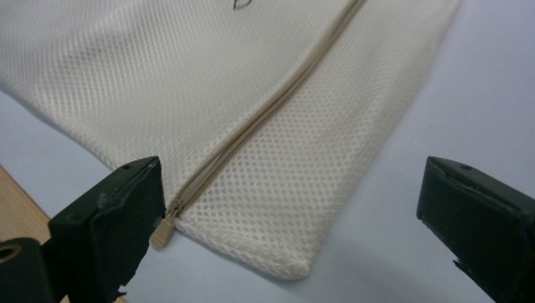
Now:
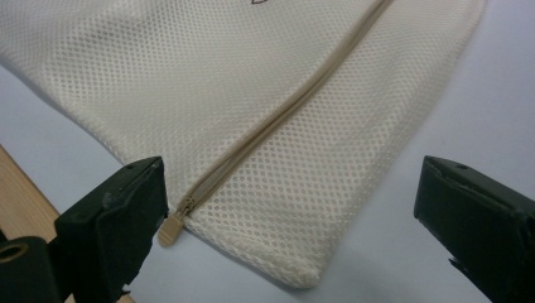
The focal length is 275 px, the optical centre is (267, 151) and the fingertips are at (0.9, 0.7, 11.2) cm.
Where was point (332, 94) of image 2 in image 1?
[315, 88]
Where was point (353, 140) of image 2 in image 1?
[338, 131]
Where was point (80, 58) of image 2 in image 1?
[70, 75]
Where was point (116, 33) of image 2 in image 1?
[104, 48]
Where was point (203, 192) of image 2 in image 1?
[191, 193]
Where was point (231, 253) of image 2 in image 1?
[221, 250]
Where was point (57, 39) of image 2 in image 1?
[48, 59]
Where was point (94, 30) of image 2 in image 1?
[82, 48]
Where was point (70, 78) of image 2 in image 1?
[62, 95]
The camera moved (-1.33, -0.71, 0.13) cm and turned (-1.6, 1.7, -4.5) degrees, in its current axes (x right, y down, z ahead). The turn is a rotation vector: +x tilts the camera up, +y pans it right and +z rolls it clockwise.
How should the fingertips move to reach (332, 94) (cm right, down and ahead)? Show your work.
Match in image 1: (315, 88)
Lens distortion: small
Without the rotation = (315, 88) rotated by (1.6, -1.7, 4.5) degrees = (312, 84)
Parallax in x = 312 − 332 = -20 px
Pixels from centre = 312 − 267 = 45 px
Depth = (focal length × move right − pixels from centre × move ahead) ÷ parallax = (275 × (-1.33) − 45 × 0.13) ÷ (-20) = (-365.75 − 5.85) ÷ (-20) = -371.6 ÷ (-20) = 18.6 cm
Right of the camera = (x − centre x) × depth ÷ focal length = (332 − 267) × 18.6 ÷ 275 = 4.4 cm
Down from the camera = (y − centre y) × depth ÷ focal length = (94 − 151) × 18.6 ÷ 275 = -3.9 cm
From the fingertips = (right, down, depth) − fingertips = (4.4, -3.9, 18.6) − (0.9, 0.7, 11.2) = (3.5, -4.6, 7.4) cm
If I closed now, would that point be between the fingertips? no
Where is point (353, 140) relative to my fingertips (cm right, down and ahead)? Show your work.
Match in image 1: (338, 131)
Lens distortion: small
Without the rotation = (338, 131) rotated by (1.6, -1.7, 4.5) degrees = (331, 129)
Parallax in x = 331 − 353 = -22 px
Pixels from centre = 331 − 267 = 64 px
Depth = (focal length × move right − pixels from centre × move ahead) ÷ parallax = (275 × (-1.33) − 64 × 0.13) ÷ (-22) = (-365.75 − 8.32) ÷ (-22) = -374.07 ÷ (-22) = 17.0 cm
Right of the camera = (x − centre x) × depth ÷ focal length = (353 − 267) × 17.0 ÷ 275 = 5.3 cm
Down from the camera = (y − centre y) × depth ÷ focal length = (140 − 151) × 17.0 ÷ 275 = -0.7 cm
From the fingertips = (right, down, depth) − fingertips = (5.3, -0.7, 17.0) − (0.9, 0.7, 11.2) = (4.4, -1.4, 5.8) cm
If I closed now, would that point be between the fingertips? no
